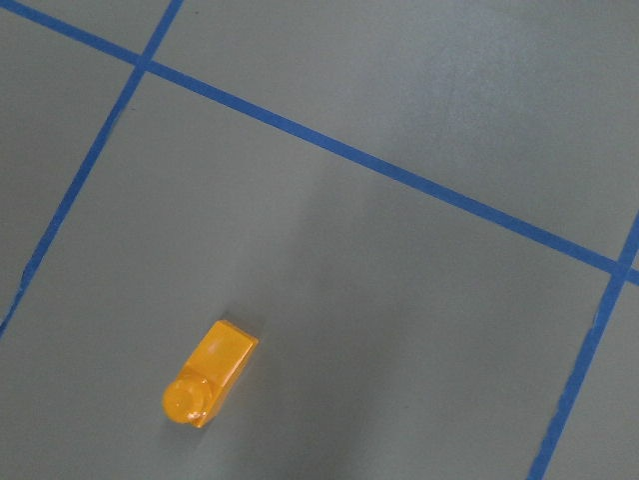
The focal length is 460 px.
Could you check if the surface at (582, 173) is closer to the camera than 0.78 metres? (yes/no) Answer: yes
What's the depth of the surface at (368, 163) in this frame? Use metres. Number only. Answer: 0.356
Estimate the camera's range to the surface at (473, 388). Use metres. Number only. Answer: 0.329
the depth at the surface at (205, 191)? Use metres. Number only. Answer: 0.362
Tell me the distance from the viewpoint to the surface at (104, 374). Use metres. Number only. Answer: 0.349
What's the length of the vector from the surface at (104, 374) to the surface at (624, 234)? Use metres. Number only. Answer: 0.400
